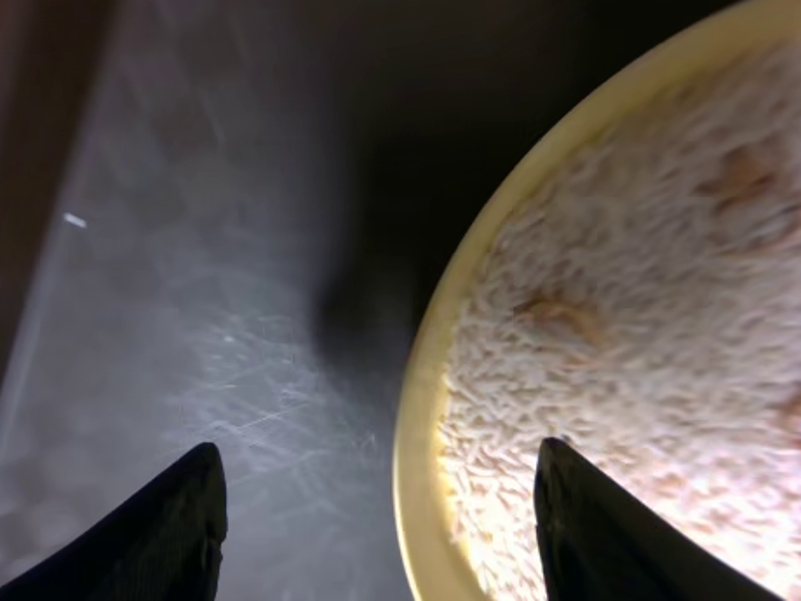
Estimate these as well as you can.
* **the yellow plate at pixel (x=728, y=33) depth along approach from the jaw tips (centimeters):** 5.0
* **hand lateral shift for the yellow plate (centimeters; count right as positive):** 7.1
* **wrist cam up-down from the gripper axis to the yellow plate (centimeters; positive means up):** 7.0
